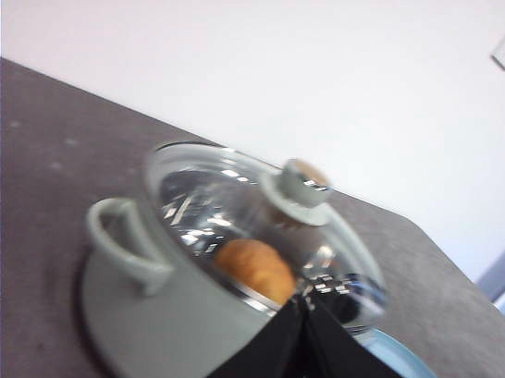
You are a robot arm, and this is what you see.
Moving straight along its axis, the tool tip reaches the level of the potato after 21.6 centimeters.
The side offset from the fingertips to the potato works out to 4.0 centimeters to the left.
